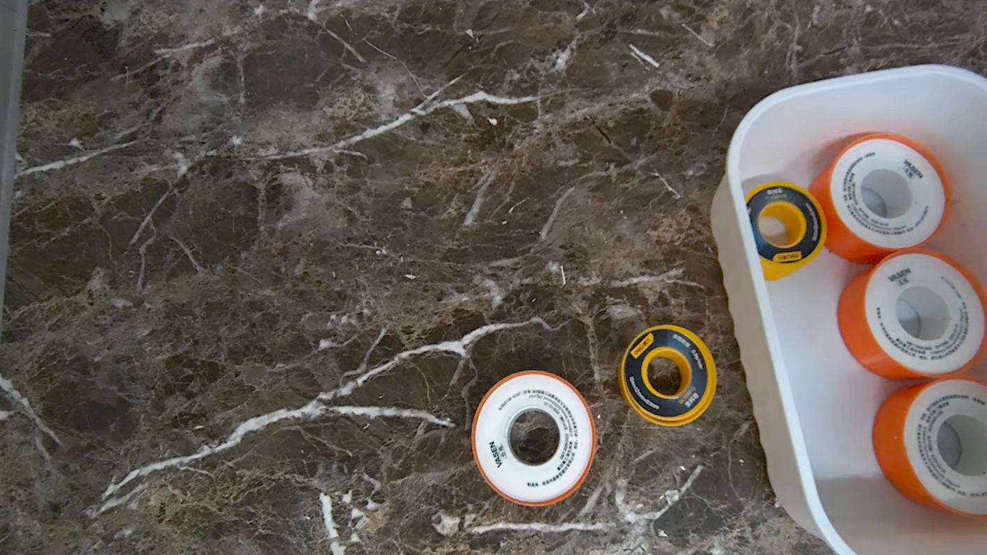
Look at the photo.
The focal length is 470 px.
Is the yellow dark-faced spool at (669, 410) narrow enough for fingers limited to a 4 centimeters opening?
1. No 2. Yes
1.
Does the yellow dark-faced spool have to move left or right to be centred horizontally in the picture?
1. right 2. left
2.
